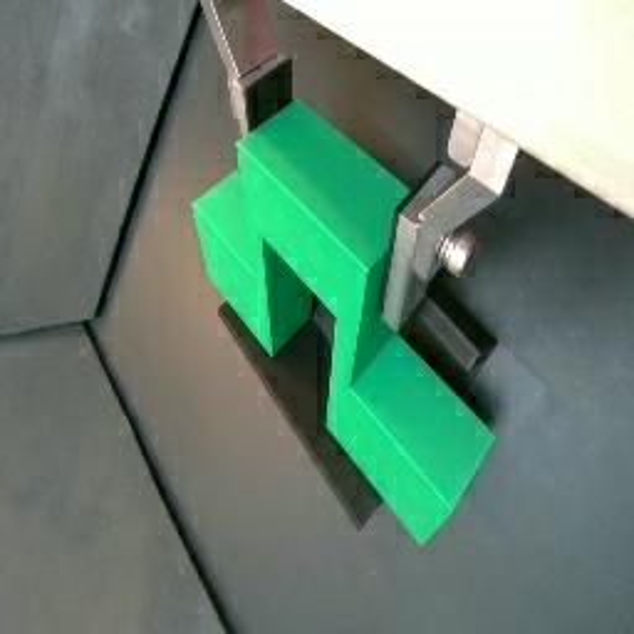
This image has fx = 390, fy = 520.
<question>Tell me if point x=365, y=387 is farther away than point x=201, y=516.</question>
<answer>no</answer>
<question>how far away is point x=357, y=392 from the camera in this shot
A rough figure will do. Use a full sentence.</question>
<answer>The estimated depth of point x=357, y=392 from the camera is 16 centimeters.</answer>
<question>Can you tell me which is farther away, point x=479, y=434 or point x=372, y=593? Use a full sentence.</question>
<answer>Of point x=479, y=434 and point x=372, y=593, the one sitting further away is point x=372, y=593.</answer>
